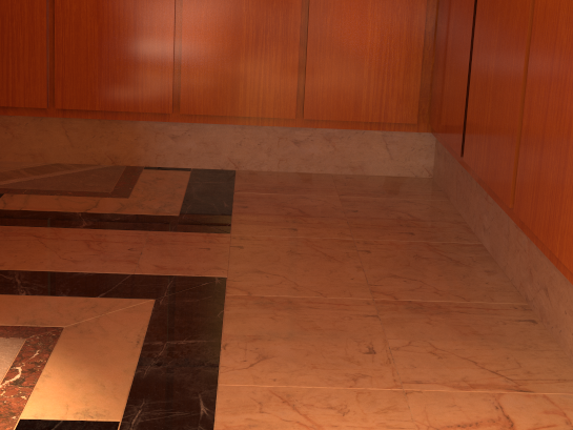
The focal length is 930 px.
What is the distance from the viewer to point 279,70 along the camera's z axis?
4670 millimetres

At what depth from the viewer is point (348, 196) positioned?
4.46 metres

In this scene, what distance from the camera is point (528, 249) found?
3228 millimetres

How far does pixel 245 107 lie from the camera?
4.72m

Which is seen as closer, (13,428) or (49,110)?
(13,428)

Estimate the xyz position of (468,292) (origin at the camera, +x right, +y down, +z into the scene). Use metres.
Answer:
(0.64, 0.27, 3.29)

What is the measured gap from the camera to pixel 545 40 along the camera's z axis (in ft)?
9.58

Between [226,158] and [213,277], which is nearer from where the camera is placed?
[213,277]

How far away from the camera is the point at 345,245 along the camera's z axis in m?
3.73

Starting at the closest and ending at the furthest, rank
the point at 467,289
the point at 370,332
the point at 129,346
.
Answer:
the point at 129,346 < the point at 370,332 < the point at 467,289

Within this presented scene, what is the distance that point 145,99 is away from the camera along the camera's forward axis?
4691mm

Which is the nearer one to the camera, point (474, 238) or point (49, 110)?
point (474, 238)

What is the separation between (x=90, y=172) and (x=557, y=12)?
8.58 ft

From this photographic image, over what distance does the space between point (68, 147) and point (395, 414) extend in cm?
289

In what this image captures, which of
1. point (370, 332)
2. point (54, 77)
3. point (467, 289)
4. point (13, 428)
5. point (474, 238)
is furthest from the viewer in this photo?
point (54, 77)

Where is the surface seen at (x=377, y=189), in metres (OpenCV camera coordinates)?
(0.45, -0.13, 4.61)

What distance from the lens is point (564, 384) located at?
104 inches

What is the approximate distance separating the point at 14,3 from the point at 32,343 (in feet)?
7.76

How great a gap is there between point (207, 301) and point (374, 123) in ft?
6.51

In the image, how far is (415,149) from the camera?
4.86 metres

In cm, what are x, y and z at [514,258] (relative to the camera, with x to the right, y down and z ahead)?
(83, 15, 339)

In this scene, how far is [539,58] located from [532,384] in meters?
1.04

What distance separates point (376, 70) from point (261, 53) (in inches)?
23.4
